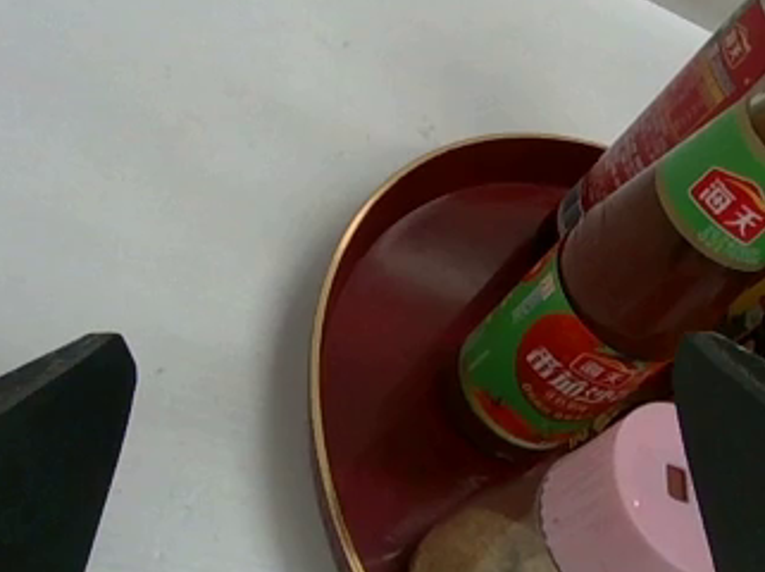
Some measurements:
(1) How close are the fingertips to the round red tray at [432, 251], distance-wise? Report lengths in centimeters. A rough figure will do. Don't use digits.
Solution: Twenty-four centimetres.
